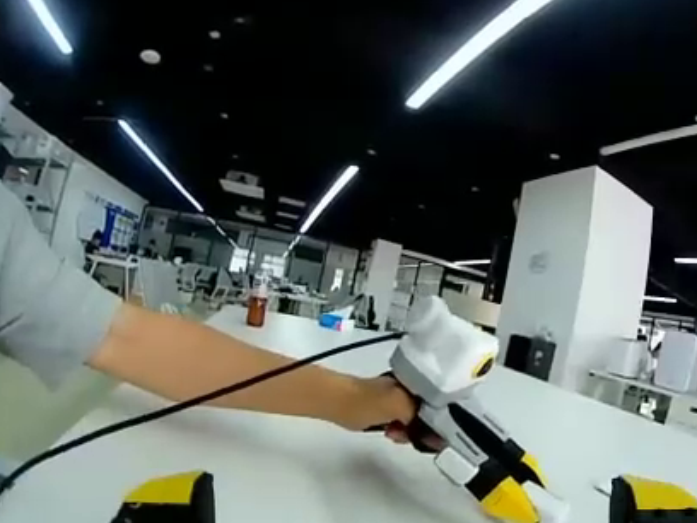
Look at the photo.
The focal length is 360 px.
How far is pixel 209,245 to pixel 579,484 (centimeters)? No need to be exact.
654
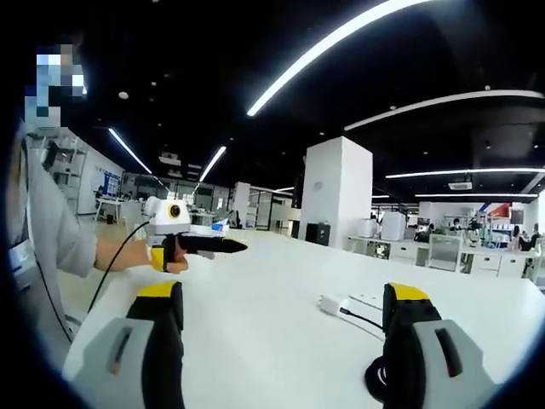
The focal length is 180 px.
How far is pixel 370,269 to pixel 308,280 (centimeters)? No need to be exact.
34
